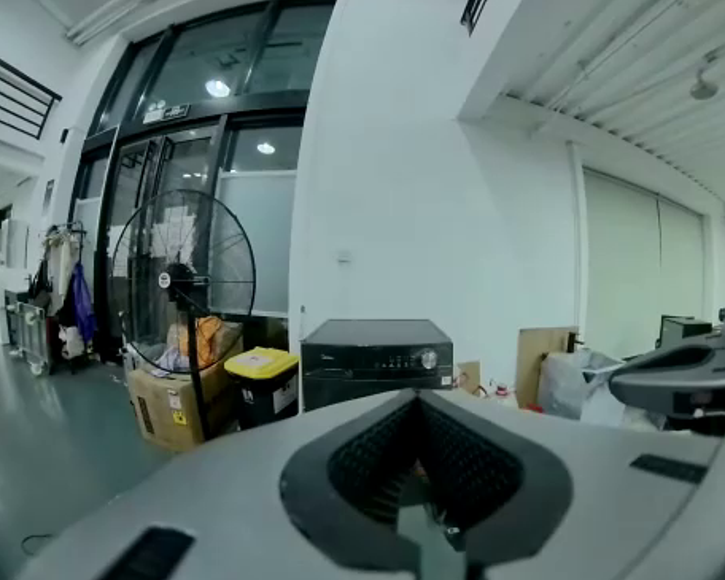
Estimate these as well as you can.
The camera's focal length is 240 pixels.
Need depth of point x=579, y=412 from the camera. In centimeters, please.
110.2 cm

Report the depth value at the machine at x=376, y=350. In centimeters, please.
89.2 cm

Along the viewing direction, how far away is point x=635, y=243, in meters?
1.618 m

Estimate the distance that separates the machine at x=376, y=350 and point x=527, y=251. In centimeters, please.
147.8 cm

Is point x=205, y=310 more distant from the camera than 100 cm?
Yes

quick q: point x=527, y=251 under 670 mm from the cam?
No

